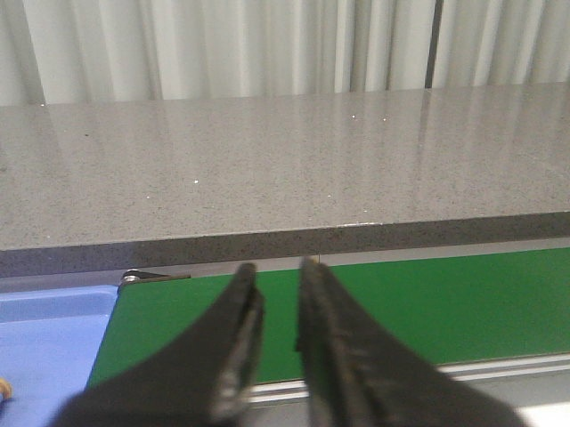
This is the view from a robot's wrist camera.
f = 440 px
[INFO] measured depth of the surface at (250,204): 59.5 centimeters
[INFO] the surface at (245,40) camera distance: 105.7 centimeters
[INFO] the surface at (513,20) depth value: 113.1 centimeters
[INFO] farther target (the surface at (50,163), the surface at (324,55)): the surface at (324,55)
